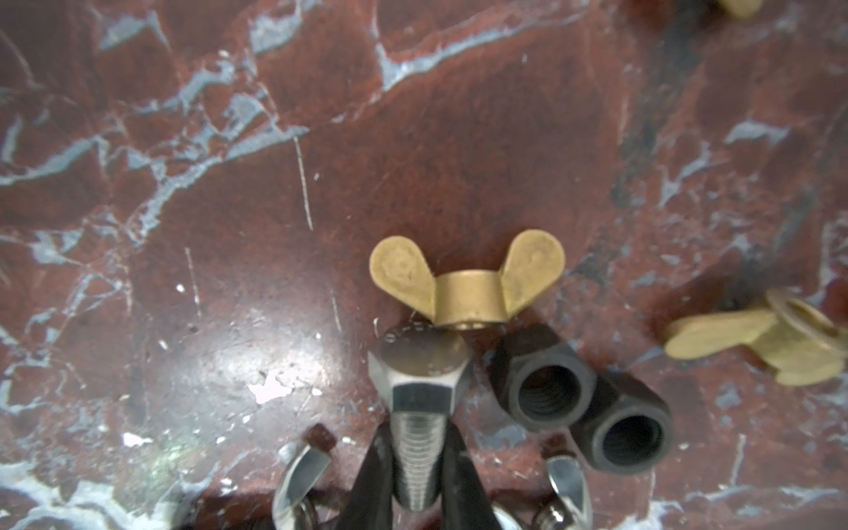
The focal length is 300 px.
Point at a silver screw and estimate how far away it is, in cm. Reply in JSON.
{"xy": [419, 359], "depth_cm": 7.0}
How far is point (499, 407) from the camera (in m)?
0.095
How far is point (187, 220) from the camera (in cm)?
8.0
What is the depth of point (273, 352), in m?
0.090
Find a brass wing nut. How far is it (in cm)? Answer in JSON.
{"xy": [463, 299], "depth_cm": 7.0}
